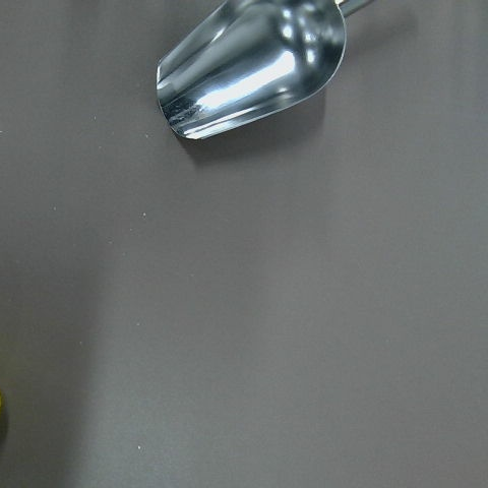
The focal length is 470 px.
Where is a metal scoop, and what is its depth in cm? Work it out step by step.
Location: (257, 71)
Opposite edges: (157, 92), (344, 22)
Size in the image = √((344 − 157)² + (92 − 22)²) = 200 px
Physical size ≈ 14.8 cm
Depth = focal length × physical size / size in the image = 470 × 14.8 / 200 = 34.8 cm
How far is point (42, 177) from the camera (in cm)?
37.2
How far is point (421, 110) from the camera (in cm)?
38.9
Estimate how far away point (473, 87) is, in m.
0.39
